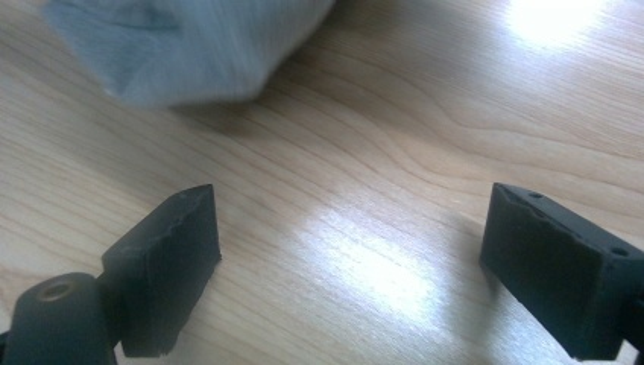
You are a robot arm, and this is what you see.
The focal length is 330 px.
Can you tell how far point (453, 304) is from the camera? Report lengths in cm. Along the camera's viewing axis, point (453, 304) is 9.5 cm out.
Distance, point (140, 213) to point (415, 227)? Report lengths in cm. From point (140, 213) to point (415, 227) it is 9.0 cm.
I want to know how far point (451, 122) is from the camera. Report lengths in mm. The depth of point (451, 122) is 126 mm.
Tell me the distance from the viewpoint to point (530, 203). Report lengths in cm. Measured from the camera, point (530, 203) is 7.4 cm away.
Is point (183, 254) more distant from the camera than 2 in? yep
